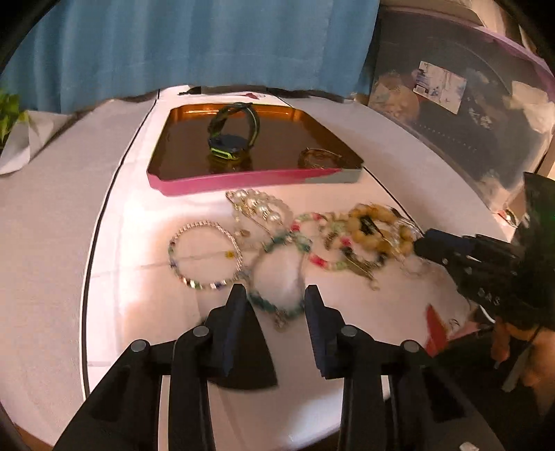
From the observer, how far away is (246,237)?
16.1 centimetres

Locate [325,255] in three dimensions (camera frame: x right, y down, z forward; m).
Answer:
(0.038, 0.015, 0.160)

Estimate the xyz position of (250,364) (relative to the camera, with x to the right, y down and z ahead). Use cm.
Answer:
(-1.4, 7.1, 10.2)

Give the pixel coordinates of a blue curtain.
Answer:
[208, 45]

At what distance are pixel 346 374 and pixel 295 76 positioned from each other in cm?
59.2

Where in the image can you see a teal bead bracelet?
[267,304]

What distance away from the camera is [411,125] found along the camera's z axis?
483 millimetres

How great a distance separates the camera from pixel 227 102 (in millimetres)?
411

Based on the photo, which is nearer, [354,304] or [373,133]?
[354,304]

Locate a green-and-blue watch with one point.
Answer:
[232, 132]

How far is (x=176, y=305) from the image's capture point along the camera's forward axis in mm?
117

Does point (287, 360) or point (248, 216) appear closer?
point (287, 360)

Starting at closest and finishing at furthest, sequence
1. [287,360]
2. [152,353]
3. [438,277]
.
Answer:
[152,353], [287,360], [438,277]

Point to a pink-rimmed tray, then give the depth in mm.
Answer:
(243,180), 194 mm

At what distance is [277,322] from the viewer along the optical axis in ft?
0.399

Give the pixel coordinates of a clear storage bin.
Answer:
(468,104)

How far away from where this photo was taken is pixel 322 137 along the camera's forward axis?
0.313 meters

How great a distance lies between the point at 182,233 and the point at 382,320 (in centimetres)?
16.3

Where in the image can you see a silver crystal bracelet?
(208,285)

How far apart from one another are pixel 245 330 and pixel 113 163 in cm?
26.0

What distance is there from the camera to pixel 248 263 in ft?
0.480

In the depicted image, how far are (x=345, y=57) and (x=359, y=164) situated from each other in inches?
19.60

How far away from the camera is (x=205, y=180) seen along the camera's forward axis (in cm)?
18.1
